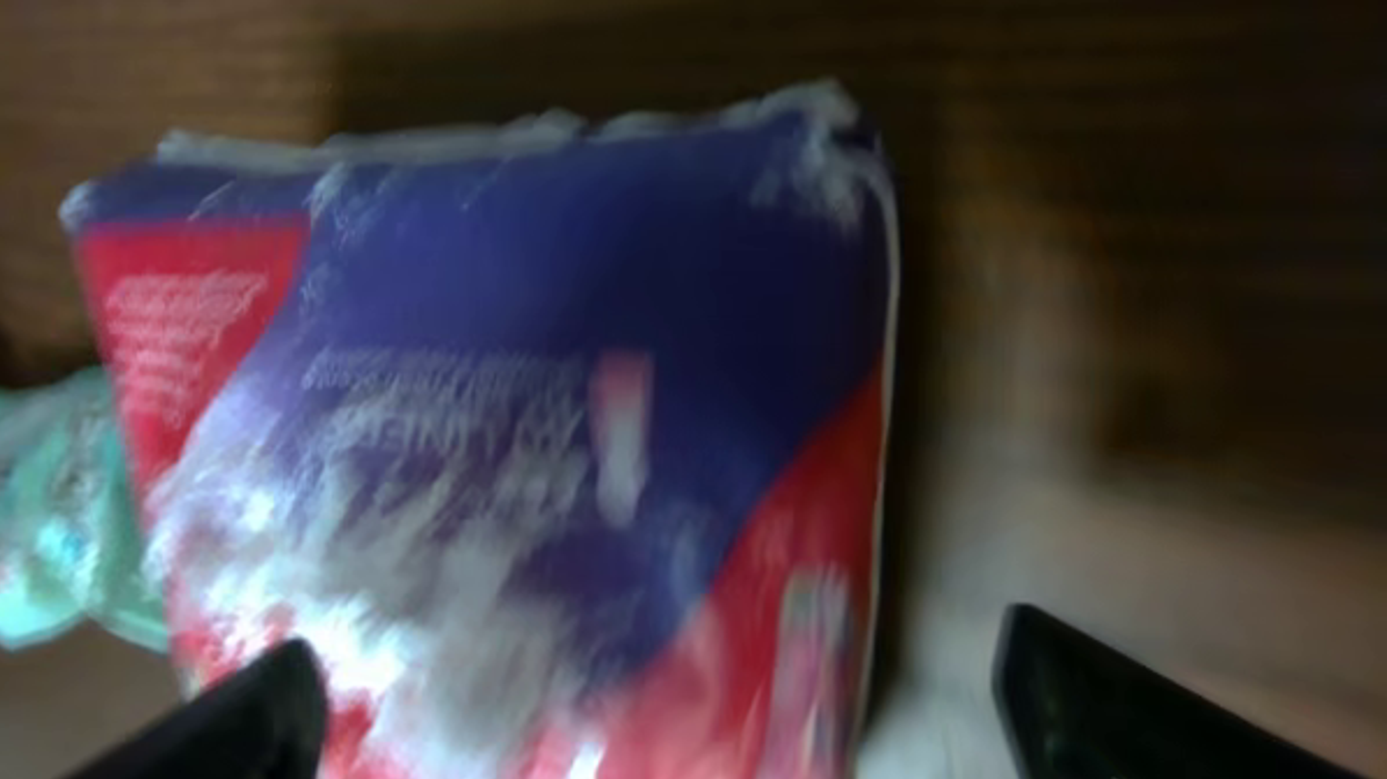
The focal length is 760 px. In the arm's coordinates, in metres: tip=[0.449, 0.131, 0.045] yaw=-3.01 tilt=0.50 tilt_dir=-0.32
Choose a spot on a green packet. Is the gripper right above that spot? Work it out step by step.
Green packet: pixel (24, 569)
Going straight down, the gripper lands at: (636, 690)
Offset right in the picture: about -0.186 m
Offset up in the picture: about -0.028 m (measured in the arm's xy plane; from this camera angle, the point appears above the landing spot)
Picture right, in the arm's axes = (cos(yaw), sin(yaw)) = (cos(-3.01), sin(-3.01)) = (-0.991, -0.131)
Picture up, in the arm's axes = (-sin(yaw), cos(yaw)) = (0.131, -0.991)
Move = offset right * picture right + offset up * picture up = -0.186 * (-0.991, -0.131) + (-0.028) * (0.131, -0.991) = (0.181, 0.052) m
Target = tip + move = (0.449, 0.131) + (0.181, 0.052) = (0.630, 0.183) m
Distance to move = sqrt(0.181^2 + 0.052^2) = 0.188 m
Lined up (within 0.02 m)? 0.188 >= 0.02, so no
